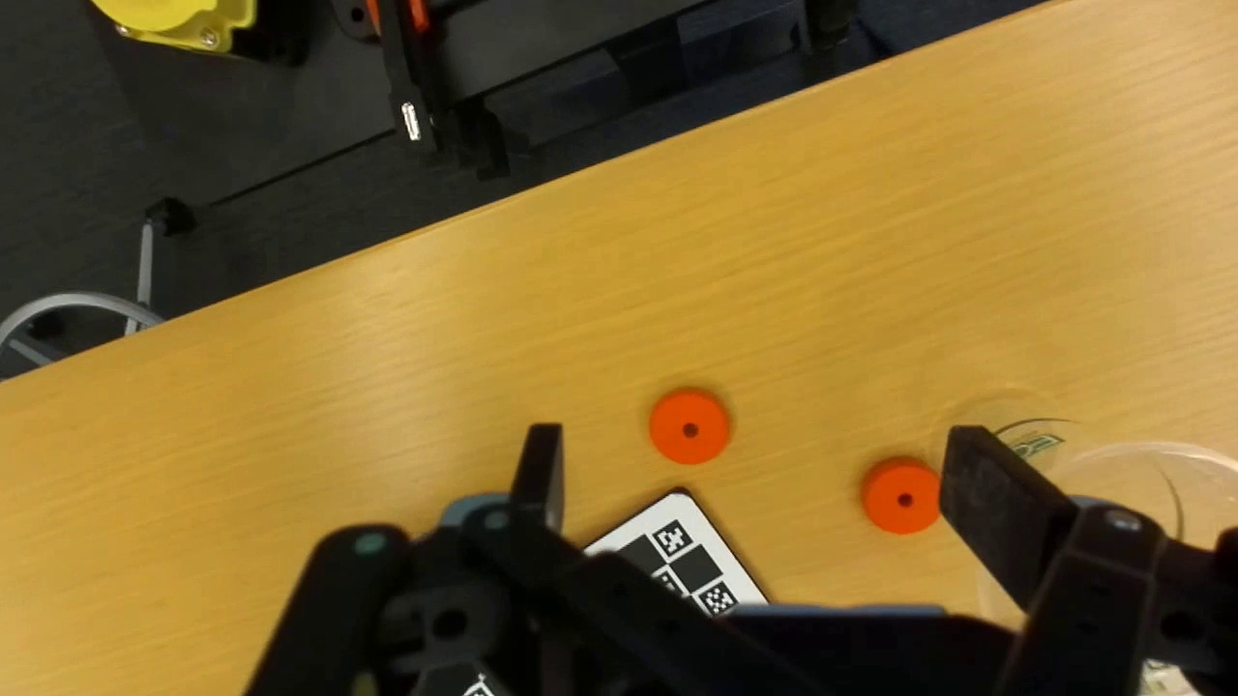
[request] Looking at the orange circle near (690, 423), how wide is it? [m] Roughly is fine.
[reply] The orange circle near (690, 423): about 0.04 metres.
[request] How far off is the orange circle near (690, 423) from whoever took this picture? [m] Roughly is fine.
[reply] Close to 0.34 metres.
